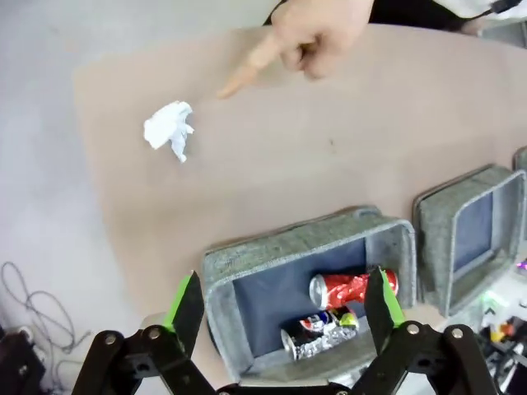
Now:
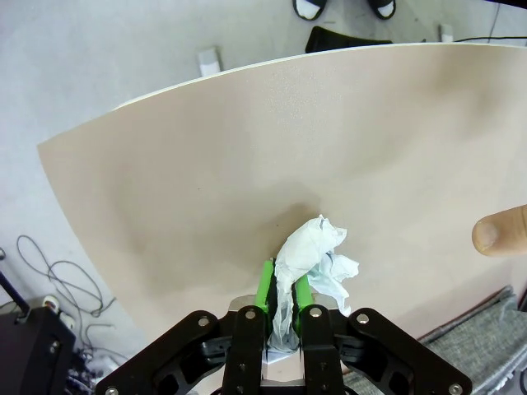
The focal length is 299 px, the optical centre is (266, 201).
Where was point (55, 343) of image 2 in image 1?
[25, 367]
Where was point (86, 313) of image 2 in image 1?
[58, 348]
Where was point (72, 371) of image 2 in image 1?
out of view
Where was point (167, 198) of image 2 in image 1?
[115, 91]
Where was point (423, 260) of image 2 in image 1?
[246, 142]
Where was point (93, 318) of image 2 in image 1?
[64, 354]
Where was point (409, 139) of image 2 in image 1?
[215, 70]
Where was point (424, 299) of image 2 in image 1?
[262, 179]
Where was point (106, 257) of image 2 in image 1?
[85, 119]
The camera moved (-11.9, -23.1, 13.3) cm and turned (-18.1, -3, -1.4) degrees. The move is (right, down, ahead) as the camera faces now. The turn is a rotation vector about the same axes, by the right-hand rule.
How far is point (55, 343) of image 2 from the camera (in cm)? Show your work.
In image 1: (25, 367)
Lens distortion: too large to triangulate
Depth by eye ≈ 102.3 cm
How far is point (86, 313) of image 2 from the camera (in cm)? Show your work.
In image 1: (58, 348)
Lens distortion: too large to triangulate
Depth by eye ≈ 126.8 cm
